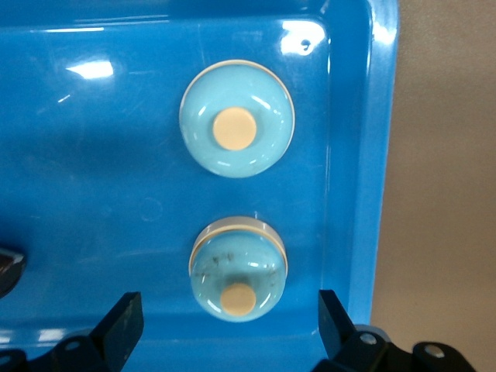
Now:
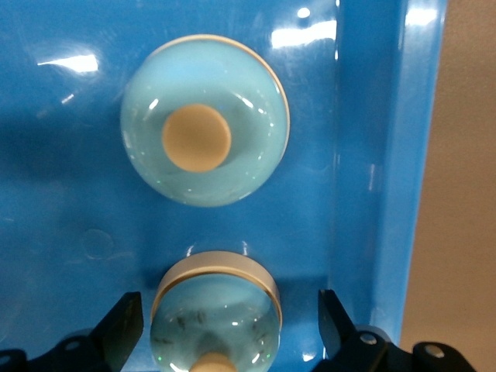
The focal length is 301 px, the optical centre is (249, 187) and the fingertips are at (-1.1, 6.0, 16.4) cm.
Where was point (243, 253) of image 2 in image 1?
[259, 218]
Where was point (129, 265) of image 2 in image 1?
[173, 225]
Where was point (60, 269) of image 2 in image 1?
[121, 228]
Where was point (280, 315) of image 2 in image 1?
[285, 265]
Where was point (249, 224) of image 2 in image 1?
[264, 195]
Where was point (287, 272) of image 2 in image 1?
[291, 234]
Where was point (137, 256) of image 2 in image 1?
[180, 218]
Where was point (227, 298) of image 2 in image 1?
[248, 246]
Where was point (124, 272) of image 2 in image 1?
[169, 231]
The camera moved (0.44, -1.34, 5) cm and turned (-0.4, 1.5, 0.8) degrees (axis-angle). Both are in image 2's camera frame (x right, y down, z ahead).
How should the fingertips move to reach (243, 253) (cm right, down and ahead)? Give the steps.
Same point in image 1: (259, 218)
Lens distortion: small
Without the rotation = (259, 218) rotated by (0.4, -1.5, -0.8) degrees = (252, 216)
Disparity in y = 216 − 253 = -37 px
Pixels from centre = 216 − 187 = 29 px
Depth = (focal length × move down − pixels from centre × move ahead) ÷ disparity = (301 × (-1.34) − 29 × 5) ÷ (-37) = (-403.34 − 145) ÷ (-37) = -548.34 ÷ (-37) = 14.8 cm
Right of the camera = (x − centre x) × depth ÷ focal length = (243 − 249) × 14.8 ÷ 301 = -0.3 cm
Down from the camera = (y − centre y) × depth ÷ focal length = (253 − 187) × 14.8 ÷ 301 = 3.2 cm
From the fingertips = (right, down, depth) − fingertips = (-0.3, 3.2, 14.8) − (-1.1, 6.0, 16.4) = (0.8, -2.8, -1.6) cm
Between the fingers? no
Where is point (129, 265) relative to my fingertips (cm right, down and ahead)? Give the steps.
Same point in image 1: (173, 225)
Lens distortion: small
Without the rotation = (173, 225) rotated by (0.4, -1.5, -0.8) degrees = (165, 224)
Disparity in y = 224 − 265 = -41 px
Pixels from centre = 224 − 187 = 37 px
Depth = (focal length × move down − pixels from centre × move ahead) ÷ disparity = (301 × (-1.34) − 37 × 5) ÷ (-41) = (-403.34 − 185) ÷ (-41) = -588.34 ÷ (-41) = 14.3 cm
Right of the camera = (x − centre x) × depth ÷ focal length = (129 − 249) × 14.3 ÷ 301 = -5.7 cm
Down from the camera = (y − centre y) × depth ÷ focal length = (265 − 187) × 14.3 ÷ 301 = 3.7 cm
From the fingertips = (right, down, depth) − fingertips = (-5.7, 3.7, 14.3) − (-1.1, 6.0, 16.4) = (-4.6, -2.3, -2.1) cm
Between the fingers? no
